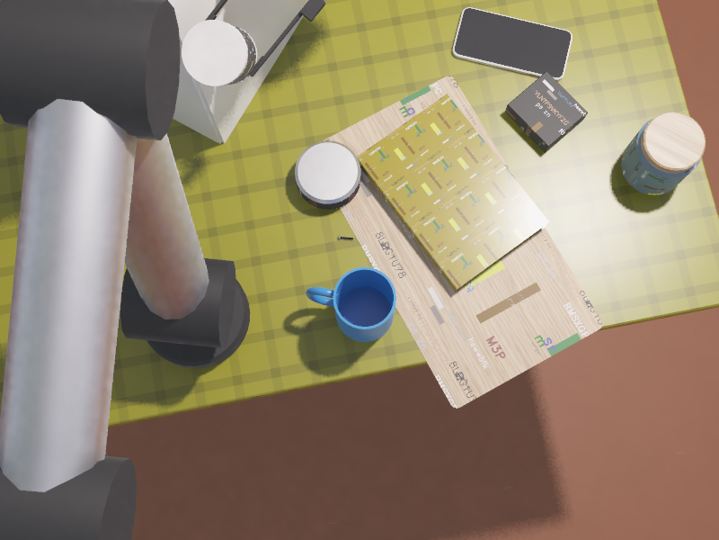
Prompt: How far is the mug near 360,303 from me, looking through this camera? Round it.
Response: Roughly 123 cm

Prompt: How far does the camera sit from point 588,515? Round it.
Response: Roughly 203 cm

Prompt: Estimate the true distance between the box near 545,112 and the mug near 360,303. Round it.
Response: Roughly 35 cm

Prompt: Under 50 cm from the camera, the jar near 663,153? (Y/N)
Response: N

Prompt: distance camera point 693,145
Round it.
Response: Roughly 117 cm

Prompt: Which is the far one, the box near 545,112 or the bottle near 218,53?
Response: The box

